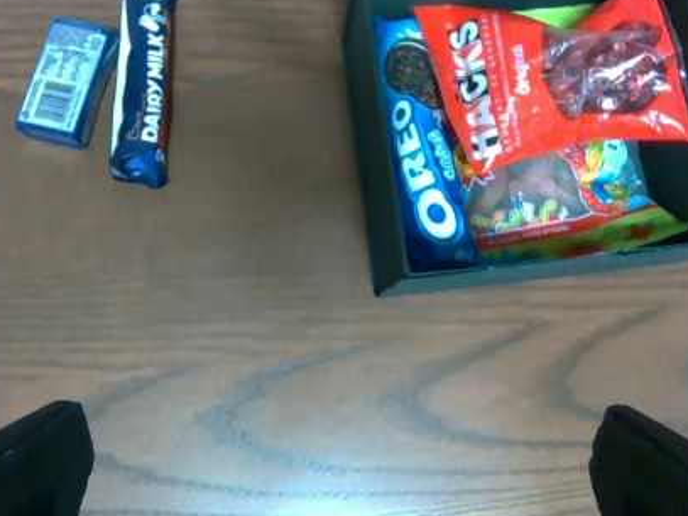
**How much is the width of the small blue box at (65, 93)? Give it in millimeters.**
It's about 40 millimeters across.

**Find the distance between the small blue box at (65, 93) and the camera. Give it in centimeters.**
The camera is 33.6 centimeters from the small blue box at (65, 93).

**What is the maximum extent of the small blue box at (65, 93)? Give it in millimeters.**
I'd guess 79 millimeters.

